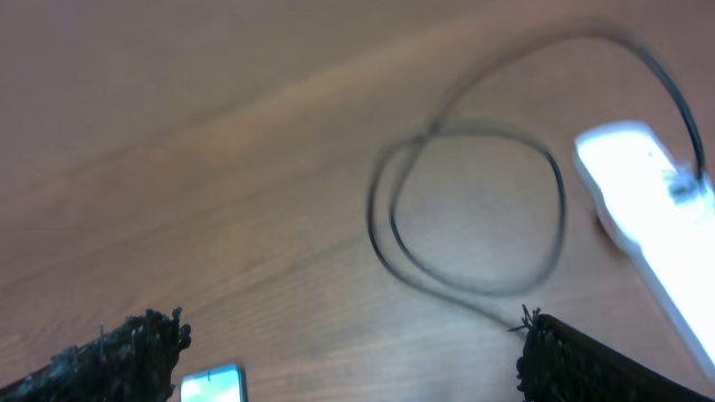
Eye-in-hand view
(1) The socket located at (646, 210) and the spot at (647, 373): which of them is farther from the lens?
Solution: the socket located at (646, 210)
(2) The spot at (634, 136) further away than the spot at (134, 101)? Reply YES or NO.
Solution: NO
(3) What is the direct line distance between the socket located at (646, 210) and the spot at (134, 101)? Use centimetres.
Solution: roughly 60.7 cm
